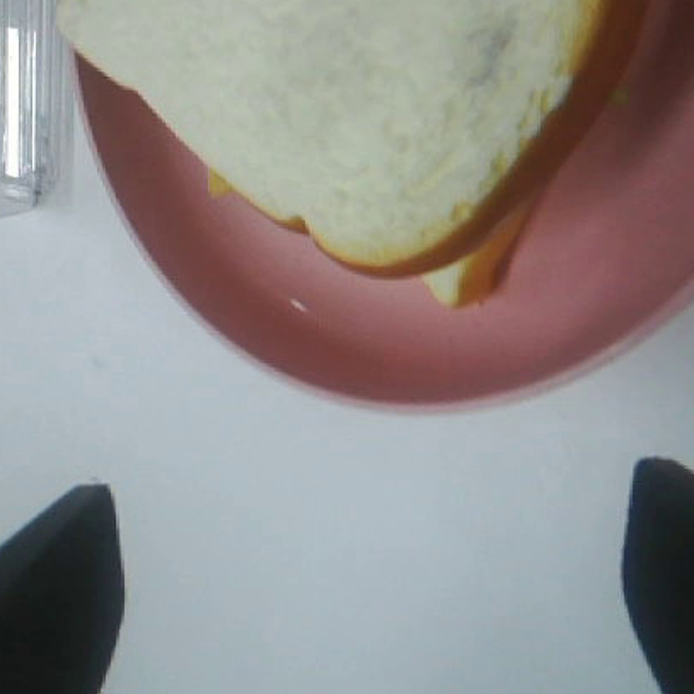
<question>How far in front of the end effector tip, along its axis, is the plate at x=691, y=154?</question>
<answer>83 millimetres</answer>
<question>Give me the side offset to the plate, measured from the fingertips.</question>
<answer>74 millimetres to the right</answer>
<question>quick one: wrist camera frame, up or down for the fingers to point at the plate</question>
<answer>Up</answer>
